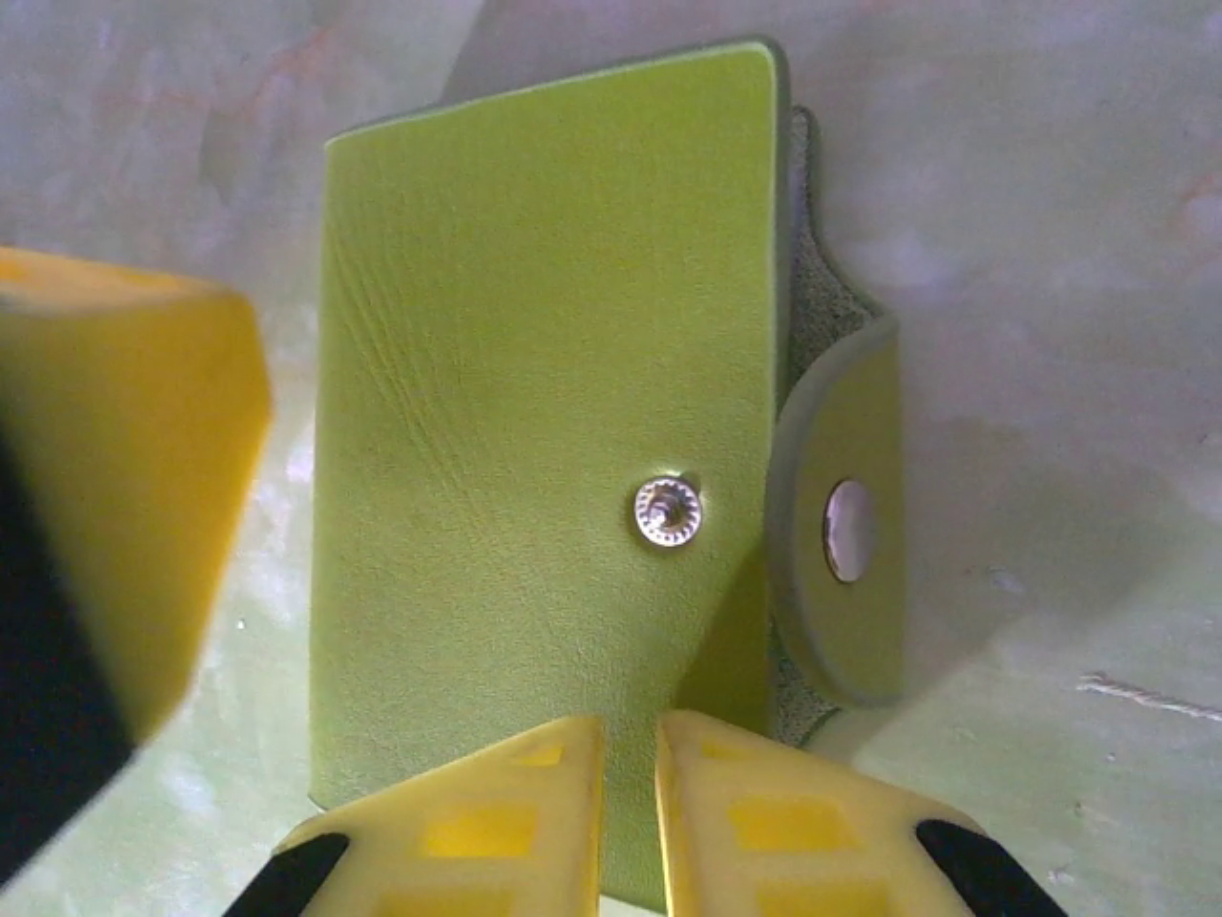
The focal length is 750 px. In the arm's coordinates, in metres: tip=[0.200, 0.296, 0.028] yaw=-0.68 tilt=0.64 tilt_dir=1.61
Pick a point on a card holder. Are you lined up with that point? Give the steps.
Card holder: at (535, 383)
Where the gripper would land, going straight down: (630, 750)
Error right in the picture ~ -0.011 m
Error up in the picture ~ 0.047 m
Picture right, in the arm's axes = (cos(yaw), sin(yaw)) = (cos(-0.68), sin(-0.68)) = (0.778, -0.629)
Picture up, in the arm's axes = (-sin(yaw), cos(yaw)) = (0.629, 0.778)
Move = error right * picture right + error up * picture up = -0.011 * (0.778, -0.629) + 0.047 * (0.629, 0.778) = (0.021, 0.043) m
Target = tip + move = (0.200, 0.296) + (0.021, 0.043) = (0.221, 0.339) m
Distance to move = sqrt(0.021**2 + 0.043**2) = 0.048 m
Lined up (within 0.02 m)? 0.048 >= 0.02, so no
